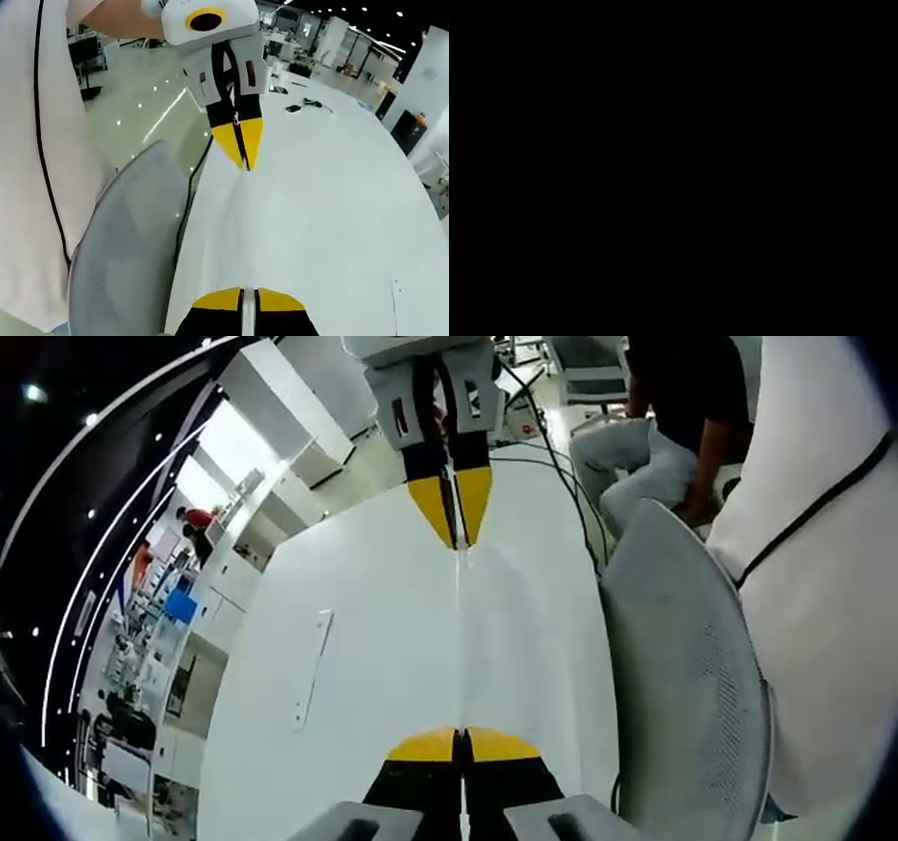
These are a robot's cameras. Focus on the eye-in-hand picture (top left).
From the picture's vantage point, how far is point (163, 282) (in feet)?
1.09

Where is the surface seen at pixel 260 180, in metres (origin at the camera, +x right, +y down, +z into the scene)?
(0.100, 0.034, 0.553)

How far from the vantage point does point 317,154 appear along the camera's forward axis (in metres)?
0.70

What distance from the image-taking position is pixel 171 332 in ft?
0.84

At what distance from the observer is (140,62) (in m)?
4.25

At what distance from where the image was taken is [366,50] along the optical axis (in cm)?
452.8

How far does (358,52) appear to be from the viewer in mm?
4738

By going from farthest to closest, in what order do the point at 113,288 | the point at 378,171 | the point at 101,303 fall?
the point at 378,171 → the point at 113,288 → the point at 101,303

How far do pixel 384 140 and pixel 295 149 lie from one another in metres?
0.85

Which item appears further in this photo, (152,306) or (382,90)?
(382,90)

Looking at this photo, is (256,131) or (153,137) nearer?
(256,131)

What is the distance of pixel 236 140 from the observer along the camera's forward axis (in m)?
0.18

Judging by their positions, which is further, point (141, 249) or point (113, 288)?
point (141, 249)

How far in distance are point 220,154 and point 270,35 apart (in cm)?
559.7

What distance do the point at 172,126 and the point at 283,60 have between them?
401.6 centimetres

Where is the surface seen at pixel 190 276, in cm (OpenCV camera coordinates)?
(-6.9, 20.6, 34.4)

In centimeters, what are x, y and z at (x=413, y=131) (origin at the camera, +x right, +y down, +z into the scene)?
(237.1, -59.2, 170.4)

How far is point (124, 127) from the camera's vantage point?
2.34 m

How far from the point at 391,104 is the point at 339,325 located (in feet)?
11.76

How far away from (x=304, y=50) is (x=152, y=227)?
7208 millimetres

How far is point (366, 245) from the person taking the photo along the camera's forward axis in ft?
1.42

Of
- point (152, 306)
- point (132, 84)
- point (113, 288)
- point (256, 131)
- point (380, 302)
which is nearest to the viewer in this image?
point (256, 131)

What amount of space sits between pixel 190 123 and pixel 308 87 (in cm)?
164.1
